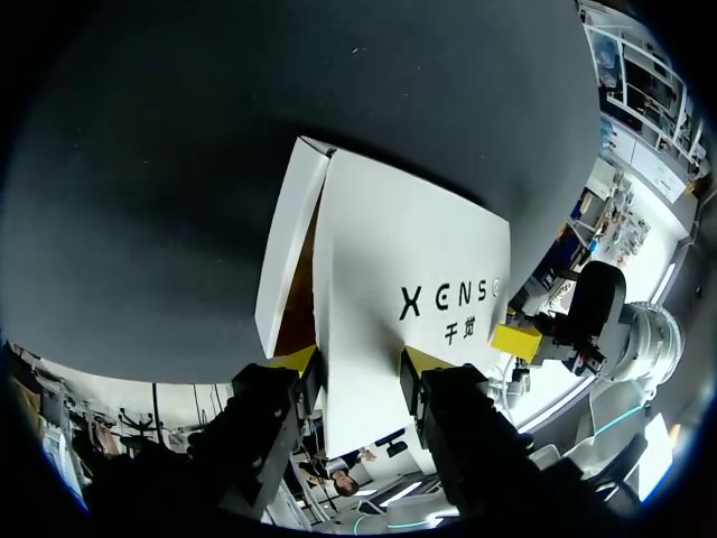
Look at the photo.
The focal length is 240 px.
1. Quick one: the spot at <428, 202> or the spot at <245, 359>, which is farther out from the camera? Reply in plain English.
the spot at <245, 359>
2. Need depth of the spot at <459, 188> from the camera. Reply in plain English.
Estimated at 0.188 metres.
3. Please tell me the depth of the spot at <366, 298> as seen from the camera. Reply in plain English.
The spot at <366, 298> sits about 0.105 metres away.
